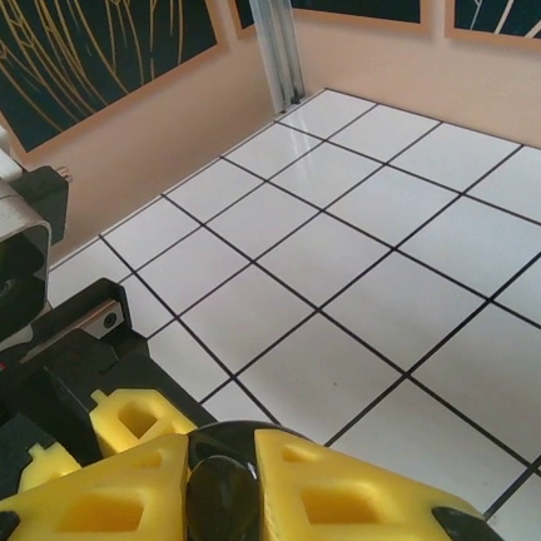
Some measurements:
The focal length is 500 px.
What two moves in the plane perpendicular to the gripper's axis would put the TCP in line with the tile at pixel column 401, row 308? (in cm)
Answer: 16.3cm to the right and 14.3cm down
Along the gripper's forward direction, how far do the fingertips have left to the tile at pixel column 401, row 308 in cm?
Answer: About 30.3cm
